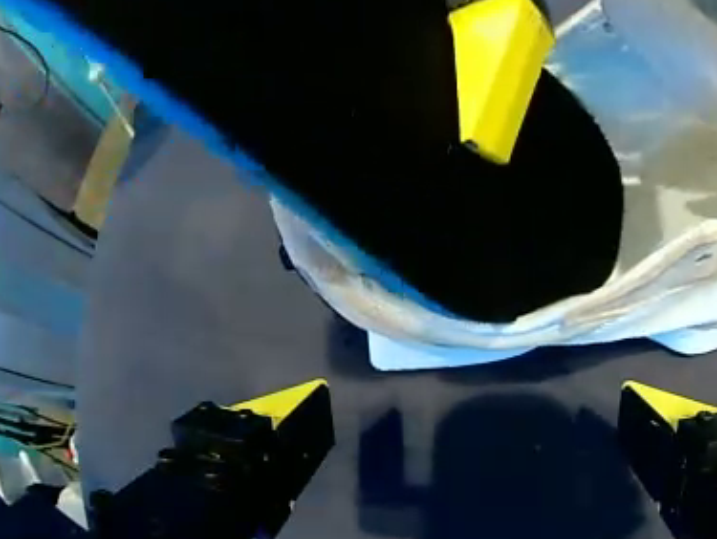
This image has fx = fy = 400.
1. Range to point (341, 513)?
Approximately 18.1 centimeters.
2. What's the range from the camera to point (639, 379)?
Approximately 14.9 centimeters.
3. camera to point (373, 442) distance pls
Approximately 18.7 centimeters.
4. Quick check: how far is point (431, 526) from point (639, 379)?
Approximately 12.3 centimeters.
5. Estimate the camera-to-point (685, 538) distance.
Approximately 4.7 centimeters.
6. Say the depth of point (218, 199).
Approximately 27.4 centimeters.
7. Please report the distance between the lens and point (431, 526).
Approximately 16.4 centimeters.
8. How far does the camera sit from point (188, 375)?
Approximately 23.9 centimeters.
